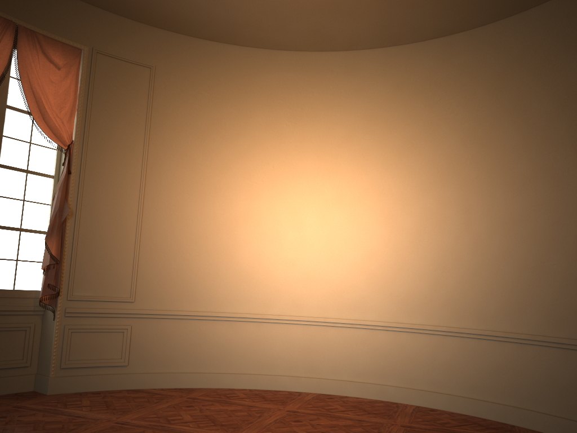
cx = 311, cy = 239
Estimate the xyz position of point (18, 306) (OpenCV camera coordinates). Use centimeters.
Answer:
(-302, 69, 515)

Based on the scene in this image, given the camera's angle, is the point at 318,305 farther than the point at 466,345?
Yes

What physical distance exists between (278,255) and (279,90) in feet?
6.91

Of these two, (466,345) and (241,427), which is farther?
(466,345)

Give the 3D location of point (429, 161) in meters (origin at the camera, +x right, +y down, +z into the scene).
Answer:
(1.37, -0.91, 5.82)

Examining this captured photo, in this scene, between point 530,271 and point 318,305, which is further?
point 318,305

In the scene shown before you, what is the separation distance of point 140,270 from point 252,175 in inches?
69.4

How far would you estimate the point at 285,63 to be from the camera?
6425mm

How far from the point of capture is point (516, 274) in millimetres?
5054

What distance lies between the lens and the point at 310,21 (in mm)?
5726

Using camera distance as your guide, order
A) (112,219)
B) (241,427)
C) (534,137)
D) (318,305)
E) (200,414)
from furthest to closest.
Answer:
(318,305) > (112,219) > (534,137) > (200,414) > (241,427)

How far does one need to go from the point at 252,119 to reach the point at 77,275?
2764mm

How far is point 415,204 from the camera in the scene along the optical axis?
584cm

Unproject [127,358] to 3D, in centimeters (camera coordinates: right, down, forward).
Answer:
(-207, 133, 560)

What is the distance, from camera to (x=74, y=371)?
5323 mm

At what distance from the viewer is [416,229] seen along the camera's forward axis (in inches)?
228

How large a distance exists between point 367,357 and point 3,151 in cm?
450

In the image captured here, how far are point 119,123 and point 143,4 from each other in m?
1.34

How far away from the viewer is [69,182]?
540 centimetres

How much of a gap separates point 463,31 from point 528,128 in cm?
149

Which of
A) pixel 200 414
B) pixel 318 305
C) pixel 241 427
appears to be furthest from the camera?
pixel 318 305

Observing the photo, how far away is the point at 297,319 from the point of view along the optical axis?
19.8 ft

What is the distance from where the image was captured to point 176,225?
597cm
